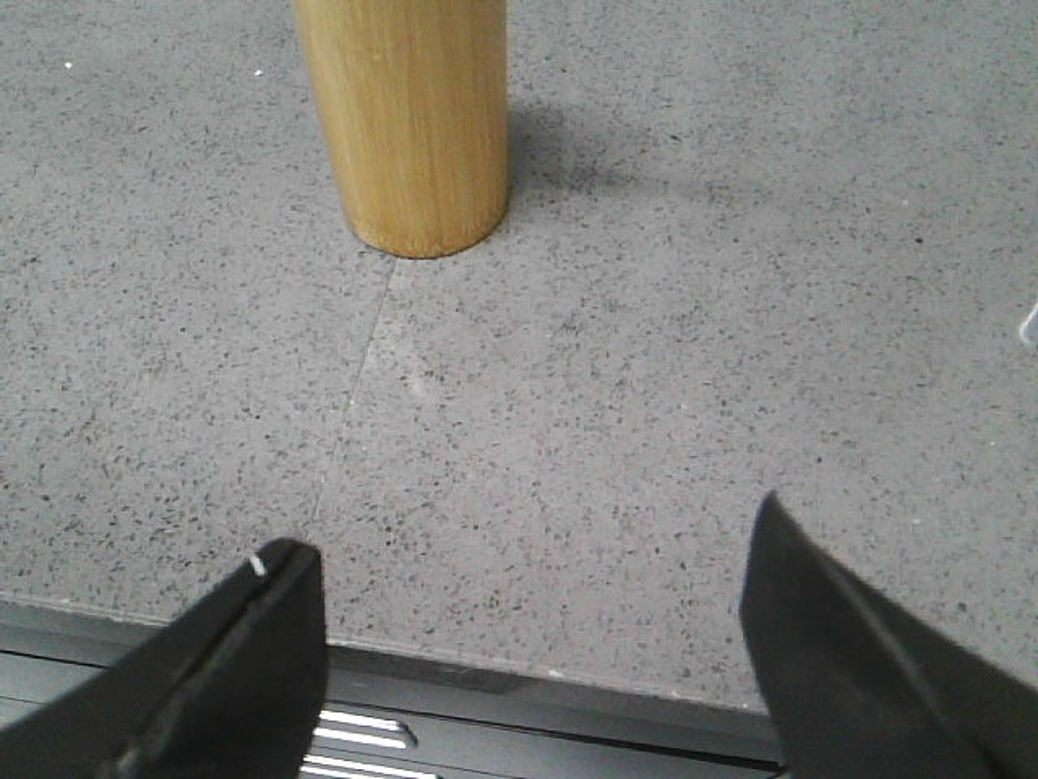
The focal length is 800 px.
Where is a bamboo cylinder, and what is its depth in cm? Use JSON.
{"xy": [409, 73], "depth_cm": 28.9}
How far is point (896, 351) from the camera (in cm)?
33.6
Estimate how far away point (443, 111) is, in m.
0.306
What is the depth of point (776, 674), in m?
0.103
